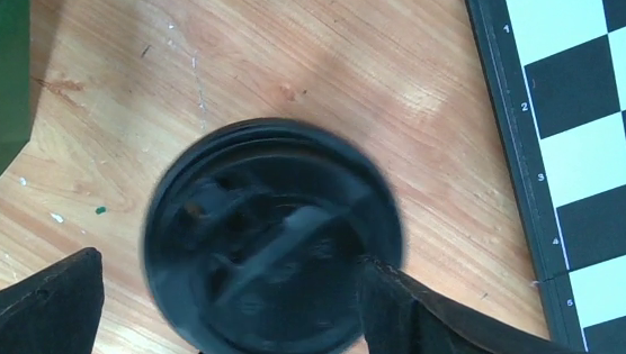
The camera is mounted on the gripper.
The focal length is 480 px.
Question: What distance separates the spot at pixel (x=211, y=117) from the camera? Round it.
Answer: 24 cm

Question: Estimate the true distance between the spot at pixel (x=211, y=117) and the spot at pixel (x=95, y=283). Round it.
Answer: 12 cm

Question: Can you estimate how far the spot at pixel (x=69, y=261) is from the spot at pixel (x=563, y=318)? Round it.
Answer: 25 cm

